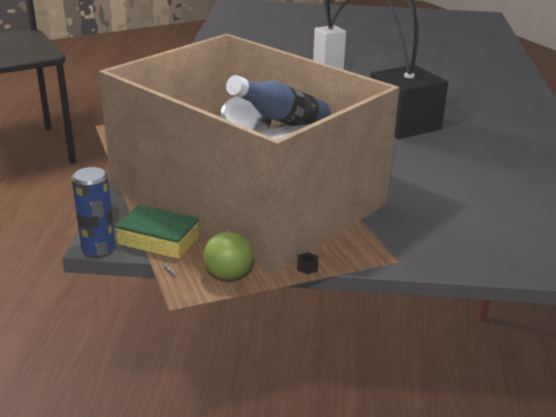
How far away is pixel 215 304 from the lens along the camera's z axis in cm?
230.7

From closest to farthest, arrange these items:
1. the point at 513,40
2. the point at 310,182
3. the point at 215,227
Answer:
the point at 310,182 → the point at 215,227 → the point at 513,40

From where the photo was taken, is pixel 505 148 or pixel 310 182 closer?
pixel 310 182

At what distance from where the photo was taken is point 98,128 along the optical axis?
5.148 ft

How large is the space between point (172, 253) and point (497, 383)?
123.6cm

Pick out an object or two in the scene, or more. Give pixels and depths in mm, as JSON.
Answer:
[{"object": "nut", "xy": [307, 263], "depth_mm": 1120}, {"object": "sponge", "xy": [157, 231], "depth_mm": 1154}, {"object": "bottle", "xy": [280, 101], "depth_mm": 1171}, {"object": "can", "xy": [94, 211], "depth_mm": 1111}]

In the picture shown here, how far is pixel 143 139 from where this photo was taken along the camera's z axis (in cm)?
122.3

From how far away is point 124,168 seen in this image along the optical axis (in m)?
1.296

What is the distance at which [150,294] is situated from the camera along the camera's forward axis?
234.6 centimetres

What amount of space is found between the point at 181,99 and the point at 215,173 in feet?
1.043

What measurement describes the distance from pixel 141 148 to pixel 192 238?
0.183 meters

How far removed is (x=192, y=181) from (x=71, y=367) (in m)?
1.092

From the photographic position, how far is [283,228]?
109.8 centimetres

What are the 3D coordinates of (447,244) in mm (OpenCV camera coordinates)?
(278, 59, 1207)

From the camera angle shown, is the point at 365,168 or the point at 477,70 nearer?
the point at 365,168

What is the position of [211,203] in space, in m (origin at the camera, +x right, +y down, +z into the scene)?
(-0.104, -0.007, 1.163)

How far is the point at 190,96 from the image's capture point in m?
1.409

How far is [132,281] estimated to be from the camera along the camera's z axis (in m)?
2.400
